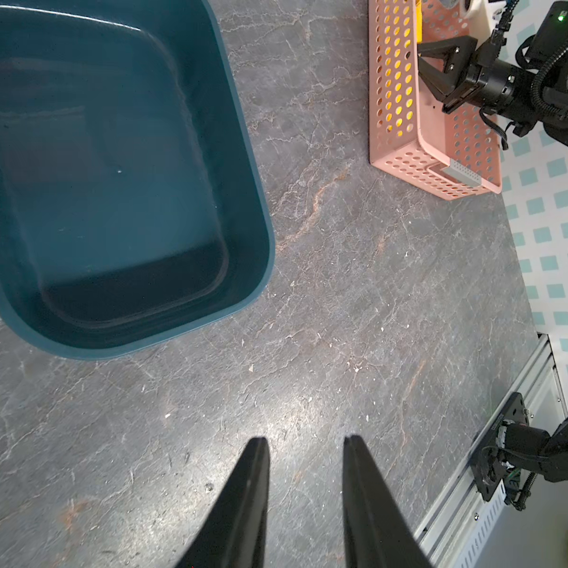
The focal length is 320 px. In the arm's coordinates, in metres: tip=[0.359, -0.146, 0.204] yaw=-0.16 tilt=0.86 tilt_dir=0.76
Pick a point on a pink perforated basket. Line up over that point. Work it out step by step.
Pink perforated basket: at (421, 138)
Spot straight below the gripper: (159, 383)
Offset right in the image: about 0.238 m
Offset up in the image: about 0.238 m
Image right, in the arm's axes = (cos(yaw), sin(yaw)) = (cos(-0.16), sin(-0.16)) = (0.987, -0.159)
Image up, in the arm's axes = (-sin(yaw), cos(yaw)) = (0.159, 0.987)
Move = offset right * image right + offset up * image up = 0.238 * (0.987, -0.159) + 0.238 * (0.159, 0.987) = (0.273, 0.197) m
Goal = tip + move = (0.359, -0.146) + (0.273, 0.197) = (0.632, 0.051) m
Distance to move = sqrt(0.273^2 + 0.197^2) = 0.337 m
Lined up before the move (within 0.02 m)? 0.337 >= 0.02, so no
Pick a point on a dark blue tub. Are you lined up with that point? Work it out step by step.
Dark blue tub: at (83, 103)
Spot straight below the gripper: (159, 383)
Offset right in the image: about -0.069 m
Offset up in the image: about 0.194 m
Image right, in the arm's axes = (cos(yaw), sin(yaw)) = (cos(-0.16), sin(-0.16)) = (0.987, -0.159)
Image up, in the arm's axes = (-sin(yaw), cos(yaw)) = (0.159, 0.987)
Move = offset right * image right + offset up * image up = -0.069 * (0.987, -0.159) + 0.194 * (0.159, 0.987) = (-0.037, 0.202) m
Goal = tip + move = (0.359, -0.146) + (-0.037, 0.202) = (0.322, 0.056) m
Distance to move = sqrt((-0.037)^2 + 0.202^2) = 0.205 m
Lined up (within 0.02 m)? 0.205 >= 0.02, so no
